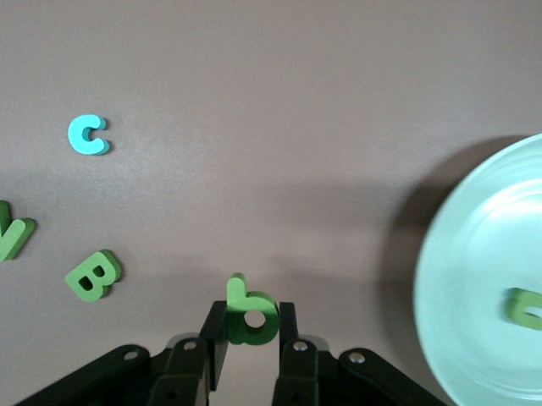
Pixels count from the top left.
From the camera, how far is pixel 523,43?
About 21.1 cm
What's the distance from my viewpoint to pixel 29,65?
About 20.7 cm
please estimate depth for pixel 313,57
About 21.0 cm
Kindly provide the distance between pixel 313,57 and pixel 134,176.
About 13.9 cm
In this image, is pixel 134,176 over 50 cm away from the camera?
No
